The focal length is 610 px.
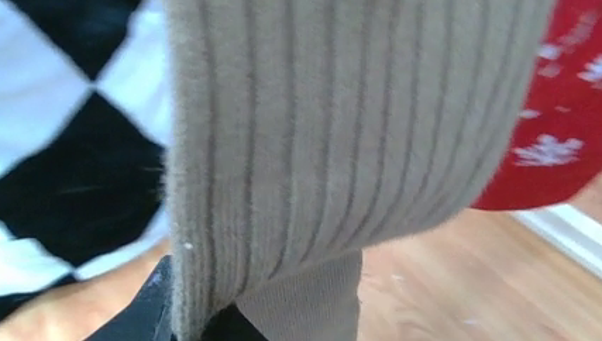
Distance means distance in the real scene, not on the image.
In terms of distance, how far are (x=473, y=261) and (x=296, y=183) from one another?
16.70 inches

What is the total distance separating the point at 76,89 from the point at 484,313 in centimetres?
35.1

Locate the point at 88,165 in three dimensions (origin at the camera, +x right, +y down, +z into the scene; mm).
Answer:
(-180, -4, 492)

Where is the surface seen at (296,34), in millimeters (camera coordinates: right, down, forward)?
(-1, -16, 74)

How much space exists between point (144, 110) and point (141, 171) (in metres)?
0.06

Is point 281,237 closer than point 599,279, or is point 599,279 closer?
point 281,237

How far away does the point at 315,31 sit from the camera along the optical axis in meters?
0.07

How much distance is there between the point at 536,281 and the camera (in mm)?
461

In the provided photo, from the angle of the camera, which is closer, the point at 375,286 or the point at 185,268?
the point at 185,268

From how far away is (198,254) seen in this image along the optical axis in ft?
0.27

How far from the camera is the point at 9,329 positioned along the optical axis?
0.57 metres

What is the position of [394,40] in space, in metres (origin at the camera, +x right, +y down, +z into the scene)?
(0.012, -0.017, 0.082)

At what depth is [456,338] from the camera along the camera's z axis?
17.73 inches

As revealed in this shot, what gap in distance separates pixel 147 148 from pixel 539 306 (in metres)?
0.33

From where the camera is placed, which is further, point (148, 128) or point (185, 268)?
point (148, 128)

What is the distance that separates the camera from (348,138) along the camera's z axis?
8.7 cm

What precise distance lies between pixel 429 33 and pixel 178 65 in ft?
0.11

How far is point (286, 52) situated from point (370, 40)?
1.2 centimetres

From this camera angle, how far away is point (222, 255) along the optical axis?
0.09m

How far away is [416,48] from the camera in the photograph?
0.08m

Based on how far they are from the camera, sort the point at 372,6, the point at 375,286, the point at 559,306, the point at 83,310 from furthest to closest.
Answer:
the point at 83,310, the point at 375,286, the point at 559,306, the point at 372,6

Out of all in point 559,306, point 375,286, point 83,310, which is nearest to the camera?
point 559,306

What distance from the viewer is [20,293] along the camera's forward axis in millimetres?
568
